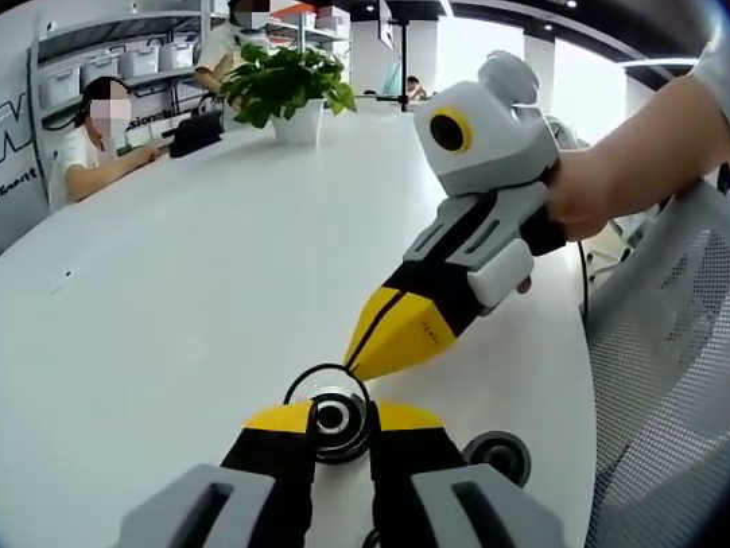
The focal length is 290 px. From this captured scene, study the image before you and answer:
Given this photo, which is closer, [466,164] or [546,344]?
[466,164]

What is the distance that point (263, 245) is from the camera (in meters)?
0.290

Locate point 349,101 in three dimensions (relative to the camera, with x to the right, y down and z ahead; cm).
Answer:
(-3.4, -41.9, 60.5)

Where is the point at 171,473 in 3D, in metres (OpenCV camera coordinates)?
(-0.108, 0.114, 0.104)

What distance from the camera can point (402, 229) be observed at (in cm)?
32.3

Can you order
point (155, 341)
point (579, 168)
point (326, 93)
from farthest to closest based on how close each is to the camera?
point (326, 93) > point (155, 341) > point (579, 168)

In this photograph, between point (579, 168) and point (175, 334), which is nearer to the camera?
point (579, 168)

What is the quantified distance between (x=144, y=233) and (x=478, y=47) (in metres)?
5.485

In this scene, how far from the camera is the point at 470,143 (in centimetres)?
13.5

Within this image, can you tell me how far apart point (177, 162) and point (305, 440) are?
895mm

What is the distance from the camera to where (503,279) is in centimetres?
11.6

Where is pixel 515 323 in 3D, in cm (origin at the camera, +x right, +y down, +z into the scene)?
(12.3, 4.1, 20.9)

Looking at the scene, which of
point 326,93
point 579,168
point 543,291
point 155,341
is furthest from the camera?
point 326,93

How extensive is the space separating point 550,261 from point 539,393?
18.7 centimetres

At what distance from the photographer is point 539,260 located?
28.5cm

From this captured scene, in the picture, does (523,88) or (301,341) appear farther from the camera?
(301,341)

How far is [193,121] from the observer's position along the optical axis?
2.335 ft

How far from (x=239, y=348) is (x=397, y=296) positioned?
12.1cm

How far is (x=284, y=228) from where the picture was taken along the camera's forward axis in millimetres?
322

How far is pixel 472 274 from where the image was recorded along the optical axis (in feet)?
0.382

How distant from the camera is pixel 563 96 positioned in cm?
337.2

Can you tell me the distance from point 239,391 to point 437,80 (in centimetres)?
536.5

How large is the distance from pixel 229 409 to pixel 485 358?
0.564 feet
